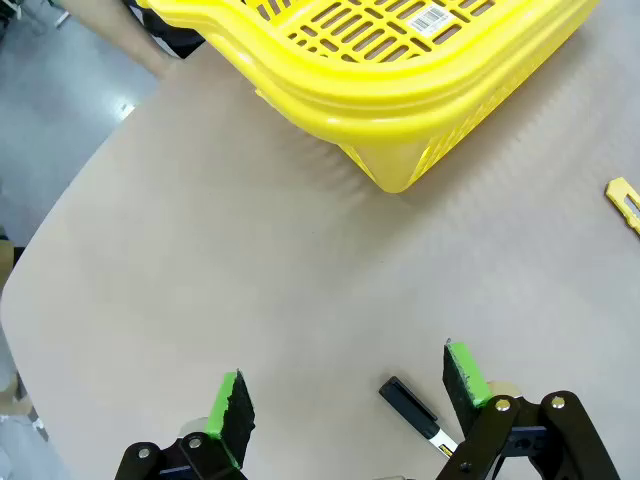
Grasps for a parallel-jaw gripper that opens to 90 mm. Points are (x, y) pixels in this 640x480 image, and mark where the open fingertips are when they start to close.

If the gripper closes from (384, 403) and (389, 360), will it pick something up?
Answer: No

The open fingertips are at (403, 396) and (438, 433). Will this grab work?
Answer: No

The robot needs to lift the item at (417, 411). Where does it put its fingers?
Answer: [[392, 425], [433, 388]]

